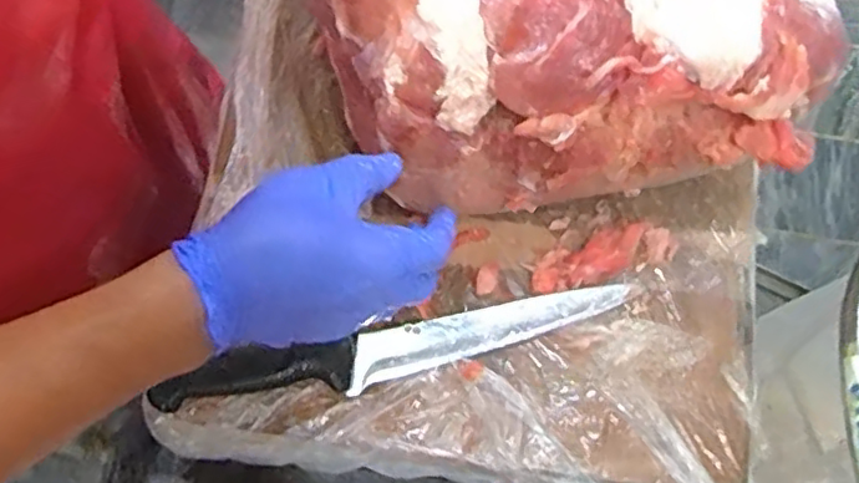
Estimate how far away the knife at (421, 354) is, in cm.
49.2
